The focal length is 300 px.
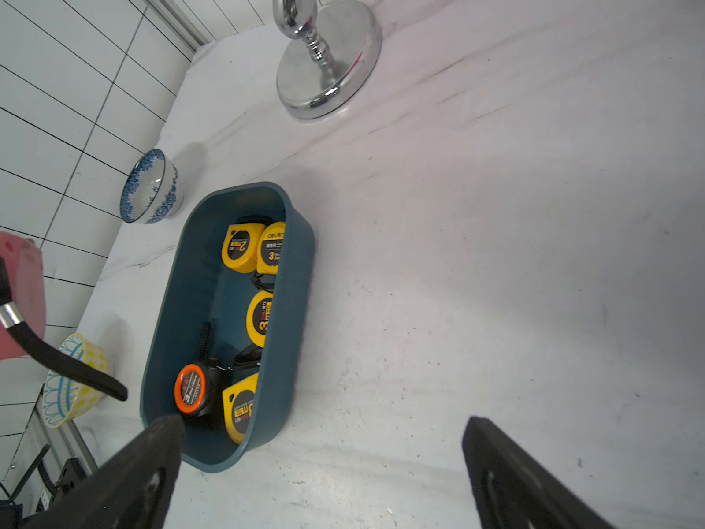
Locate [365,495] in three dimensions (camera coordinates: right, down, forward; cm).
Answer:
(0.9, 16.8, 23.3)

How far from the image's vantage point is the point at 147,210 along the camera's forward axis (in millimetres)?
406

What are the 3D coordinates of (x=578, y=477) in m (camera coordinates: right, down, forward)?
(0.132, 0.117, 0.189)

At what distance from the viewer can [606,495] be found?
18.3 cm

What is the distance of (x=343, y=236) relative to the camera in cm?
31.0

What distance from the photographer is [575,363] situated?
0.205 m

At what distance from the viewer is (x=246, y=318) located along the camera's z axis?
33.5 cm

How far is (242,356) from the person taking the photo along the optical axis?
0.311m

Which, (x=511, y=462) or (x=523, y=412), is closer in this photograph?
(x=511, y=462)

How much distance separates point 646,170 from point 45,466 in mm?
811

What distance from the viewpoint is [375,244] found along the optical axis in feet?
0.955

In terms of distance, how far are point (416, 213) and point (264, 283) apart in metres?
0.167

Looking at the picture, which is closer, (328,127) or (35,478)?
(328,127)

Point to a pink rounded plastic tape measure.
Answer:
(20, 283)

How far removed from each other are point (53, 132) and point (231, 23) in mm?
373

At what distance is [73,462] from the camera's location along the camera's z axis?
37.1 cm

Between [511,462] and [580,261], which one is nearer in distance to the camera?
[511,462]

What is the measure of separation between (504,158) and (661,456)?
202 mm

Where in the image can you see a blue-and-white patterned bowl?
[150,188]
